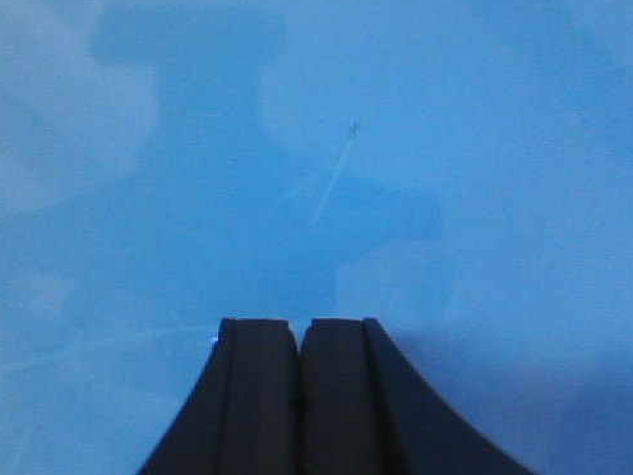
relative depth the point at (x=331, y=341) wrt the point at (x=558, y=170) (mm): -39
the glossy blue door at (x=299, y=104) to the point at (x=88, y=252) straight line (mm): 60
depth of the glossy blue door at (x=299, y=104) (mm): 143
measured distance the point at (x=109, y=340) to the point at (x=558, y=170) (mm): 108
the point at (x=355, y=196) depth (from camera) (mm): 142
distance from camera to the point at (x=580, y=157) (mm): 140
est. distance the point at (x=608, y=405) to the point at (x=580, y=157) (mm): 54
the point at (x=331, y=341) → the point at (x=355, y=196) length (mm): 48
